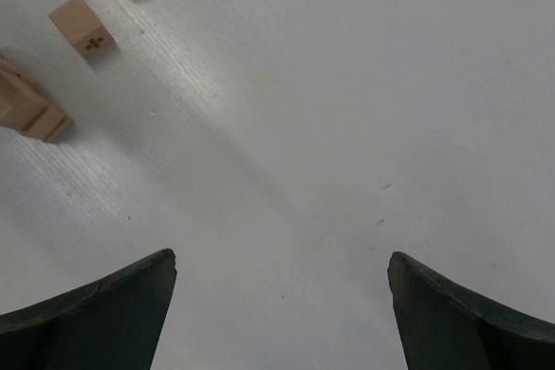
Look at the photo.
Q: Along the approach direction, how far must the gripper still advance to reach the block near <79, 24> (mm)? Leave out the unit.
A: 225
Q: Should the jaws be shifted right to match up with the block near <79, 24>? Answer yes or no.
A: No
